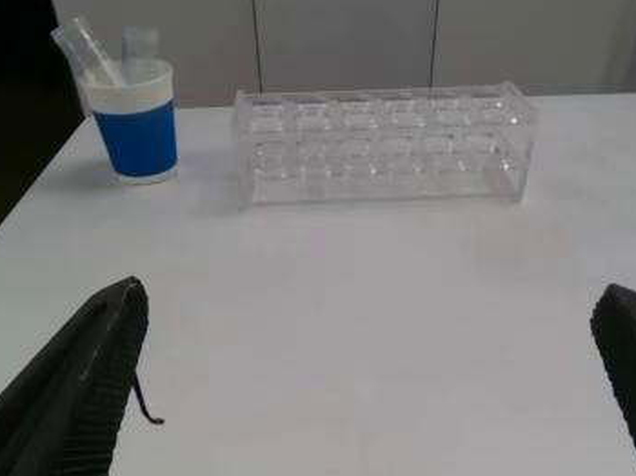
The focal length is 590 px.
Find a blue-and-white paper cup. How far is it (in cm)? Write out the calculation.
Pixel: (133, 111)
Edge pixels: (126, 63), (133, 183)
Span in pixels = √((133 - 126)² + (183 - 63)²) = 120 px
Actual span ≈ 10.5 cm
Distance from the camera = focal length × actual span / span in pixels = 590 × 10.5 / 120 = 51.6 cm
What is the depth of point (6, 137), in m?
2.59
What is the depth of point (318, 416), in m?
0.32
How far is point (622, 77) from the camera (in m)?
1.10
